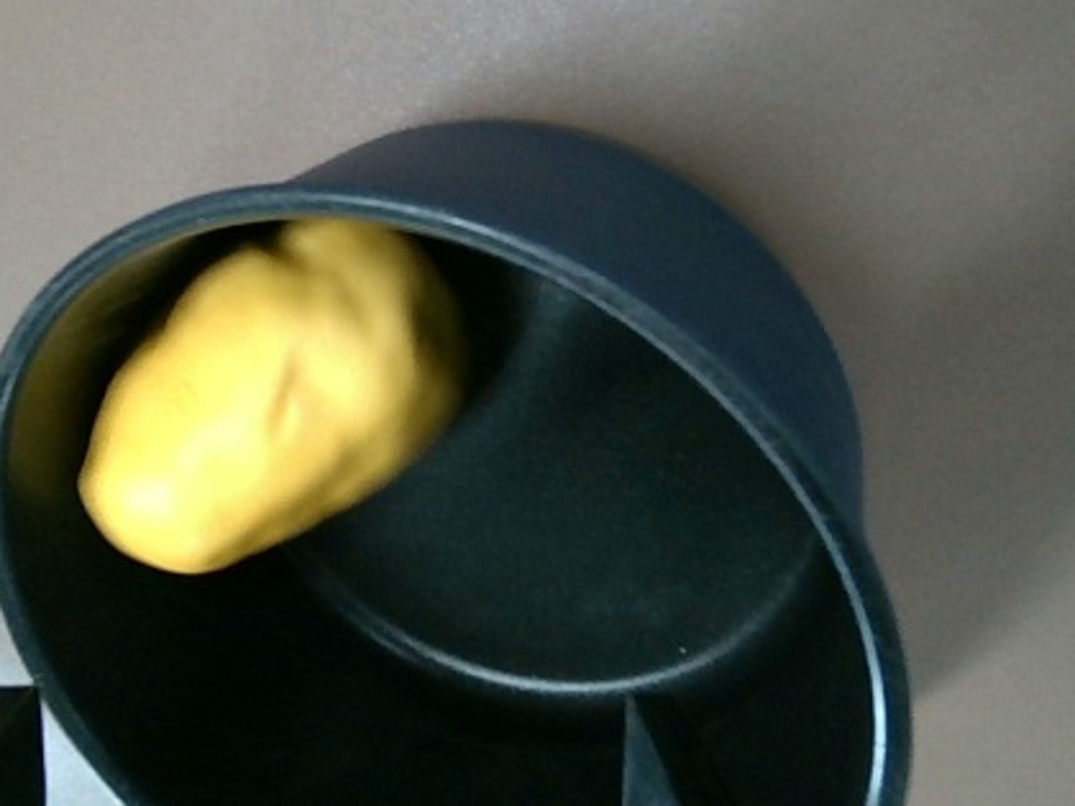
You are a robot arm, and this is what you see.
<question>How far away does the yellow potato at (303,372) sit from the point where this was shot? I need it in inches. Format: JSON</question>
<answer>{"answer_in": 7.2}</answer>
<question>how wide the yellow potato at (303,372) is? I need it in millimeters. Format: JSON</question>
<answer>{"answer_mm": 53}</answer>
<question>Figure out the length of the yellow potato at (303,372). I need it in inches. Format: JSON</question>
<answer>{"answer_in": 3.3}</answer>
